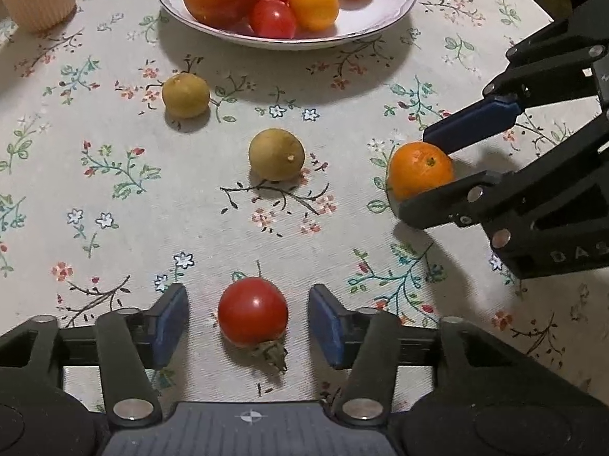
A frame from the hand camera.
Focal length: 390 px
small red tomato position in the image	(x=252, y=311)
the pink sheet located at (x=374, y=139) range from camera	Not in the image
